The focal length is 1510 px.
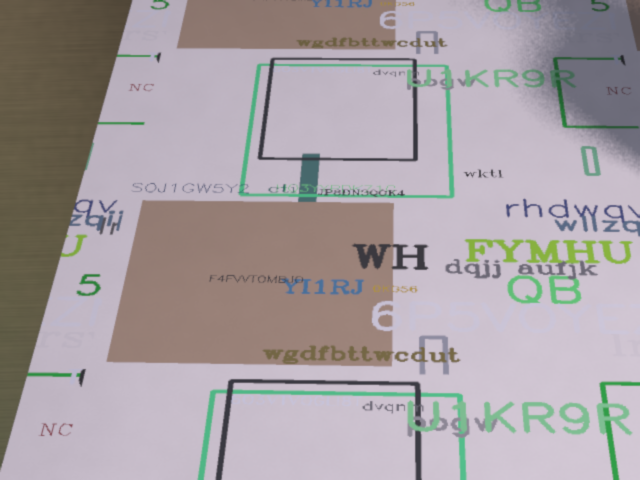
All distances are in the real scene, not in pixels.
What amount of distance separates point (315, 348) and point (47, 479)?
0.296ft

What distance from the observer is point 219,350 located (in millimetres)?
458

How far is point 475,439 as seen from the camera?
0.427 meters

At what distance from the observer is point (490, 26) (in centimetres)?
60.3

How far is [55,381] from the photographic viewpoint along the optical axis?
0.449 m

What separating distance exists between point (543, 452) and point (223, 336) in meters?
0.105

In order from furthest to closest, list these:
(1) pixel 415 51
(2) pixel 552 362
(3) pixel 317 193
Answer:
(1) pixel 415 51 > (3) pixel 317 193 > (2) pixel 552 362

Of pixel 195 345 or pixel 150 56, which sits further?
pixel 150 56

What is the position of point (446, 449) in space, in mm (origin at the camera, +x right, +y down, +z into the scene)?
(35, 59, 424)

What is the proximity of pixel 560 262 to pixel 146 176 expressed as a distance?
14.7 cm

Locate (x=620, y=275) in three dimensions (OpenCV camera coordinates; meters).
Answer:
(0.096, 0.011, 0.481)

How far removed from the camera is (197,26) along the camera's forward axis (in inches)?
23.91

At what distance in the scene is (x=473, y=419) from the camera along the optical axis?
1.420ft

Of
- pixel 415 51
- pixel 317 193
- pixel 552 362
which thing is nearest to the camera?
pixel 552 362

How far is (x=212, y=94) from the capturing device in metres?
0.568

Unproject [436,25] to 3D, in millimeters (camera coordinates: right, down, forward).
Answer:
(47, -86, 604)

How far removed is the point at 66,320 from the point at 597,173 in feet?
0.621

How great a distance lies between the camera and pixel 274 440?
428 mm

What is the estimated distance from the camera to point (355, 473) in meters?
0.418

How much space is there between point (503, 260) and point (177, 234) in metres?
0.108

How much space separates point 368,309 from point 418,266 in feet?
0.087

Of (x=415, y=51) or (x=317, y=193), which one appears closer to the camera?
(x=317, y=193)
